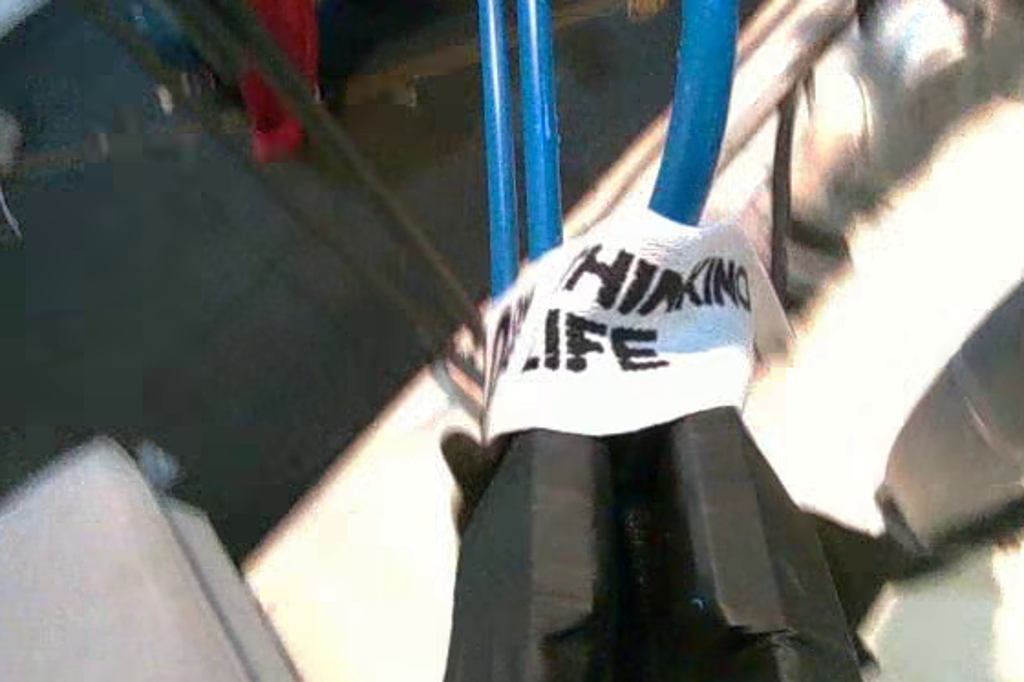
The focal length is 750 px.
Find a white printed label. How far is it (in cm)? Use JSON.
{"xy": [618, 335], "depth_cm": 7.8}
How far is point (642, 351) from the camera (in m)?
0.078
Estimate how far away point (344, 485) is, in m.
1.032
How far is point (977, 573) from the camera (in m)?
0.754
